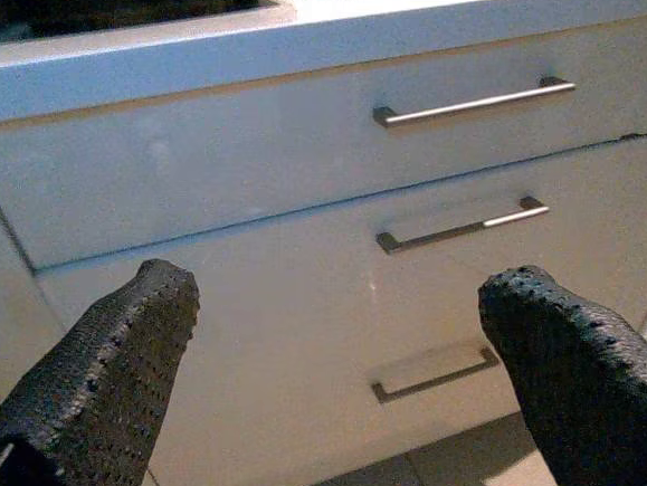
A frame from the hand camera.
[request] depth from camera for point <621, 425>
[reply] Estimated at 64 mm.
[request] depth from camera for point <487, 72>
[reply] Estimated at 404 mm.
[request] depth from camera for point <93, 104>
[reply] Estimated at 317 mm.
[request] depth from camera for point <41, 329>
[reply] Estimated at 417 mm.
